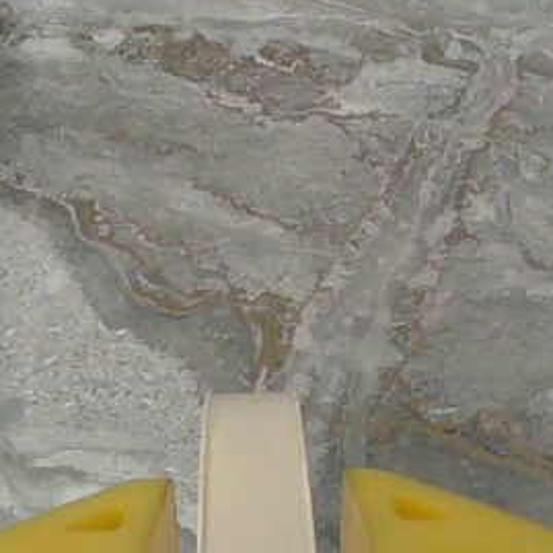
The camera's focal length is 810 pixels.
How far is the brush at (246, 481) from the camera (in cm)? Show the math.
Real span ≈ 2.2 cm
Endpoints: (200, 481), (309, 481)
Span in pixels = 309 - 200 = 109 px
Depth = focal length × real span / span in pixels = 810 × 2.2 / 109 = 16.3 cm
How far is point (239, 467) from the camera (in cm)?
16.3
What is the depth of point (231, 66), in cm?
37.2
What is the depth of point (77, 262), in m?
0.331
